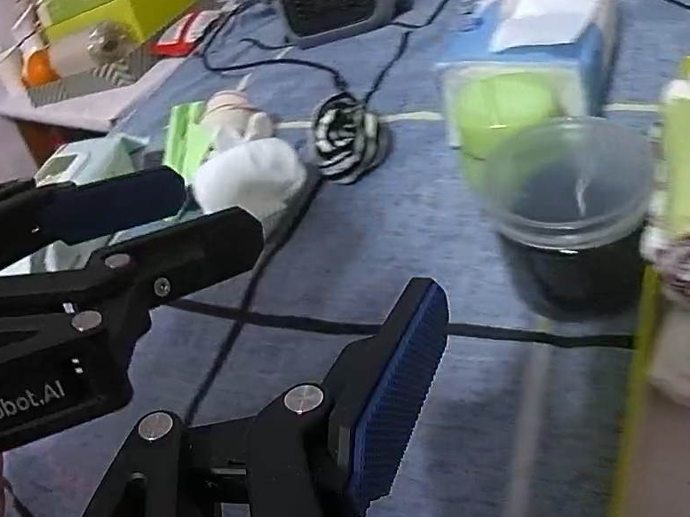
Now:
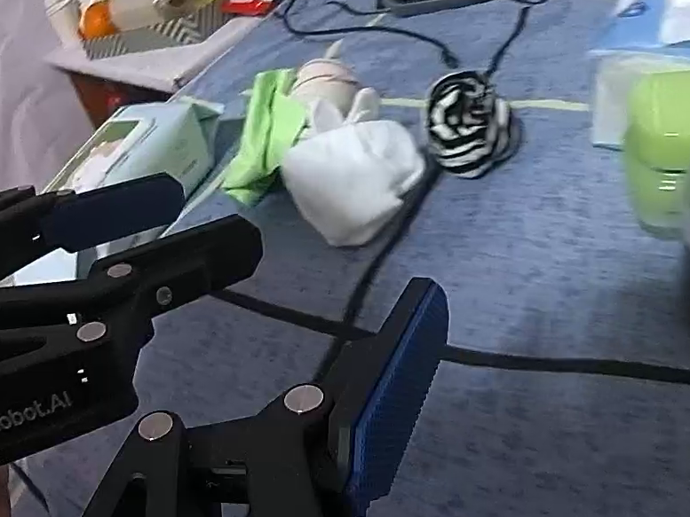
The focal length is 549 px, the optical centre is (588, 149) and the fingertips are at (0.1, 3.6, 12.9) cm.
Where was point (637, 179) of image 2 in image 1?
[470, 171]
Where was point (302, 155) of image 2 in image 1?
[206, 173]
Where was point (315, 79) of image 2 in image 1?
[220, 108]
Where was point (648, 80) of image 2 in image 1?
[478, 85]
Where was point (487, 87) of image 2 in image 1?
[358, 104]
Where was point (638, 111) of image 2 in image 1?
[467, 113]
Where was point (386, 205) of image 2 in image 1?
[272, 210]
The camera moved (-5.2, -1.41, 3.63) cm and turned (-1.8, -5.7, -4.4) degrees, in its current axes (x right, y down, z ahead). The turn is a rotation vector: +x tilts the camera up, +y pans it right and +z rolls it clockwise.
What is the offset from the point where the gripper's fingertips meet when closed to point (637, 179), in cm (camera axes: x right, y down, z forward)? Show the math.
Match in image 1: (470, 171)
Lens distortion: small
Corrected for the turn = (470, 171) rotated by (1.8, 5.7, 4.4) degrees = (525, 147)
Disparity in x = 525 − 637 = -112 px
Pixels from centre = 525 − 588 = -63 px
Depth = (focal length × move right − pixels from centre × move ahead) ÷ disparity = (549 × (-5.2) − (-63) × 3.63) ÷ (-112) = (-2854.8 − (-228.69)) ÷ (-112) = -2626.11 ÷ (-112) = 23.4 cm
Right of the camera = (x − centre x) × depth ÷ focal length = (637 − 588) × 23.4 ÷ 549 = 2.1 cm
Down from the camera = (y − centre y) × depth ÷ focal length = (179 − 149) × 23.4 ÷ 549 = 1.3 cm
From the fingertips = (right, down, depth) − fingertips = (2.1, 1.3, 23.4) − (0.1, 3.6, 12.9) = (2.0, -2.3, 10.5) cm
If I closed now, would that point be between the fingertips? no
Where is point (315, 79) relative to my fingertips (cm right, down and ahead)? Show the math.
Match in image 1: (220, 108)
Lens distortion: too large to triangulate
Depth ≈ 29.1 cm
Right of the camera ≈ -16.0 cm
Down from the camera ≈ -4.1 cm
From the fingertips = (right, down, depth) − fingertips = (-16.0, -4.1, 29.1) − (0.1, 3.6, 12.9) = (-16.1, -7.7, 16.2) cm
If I closed now, would that point be between the fingertips? no
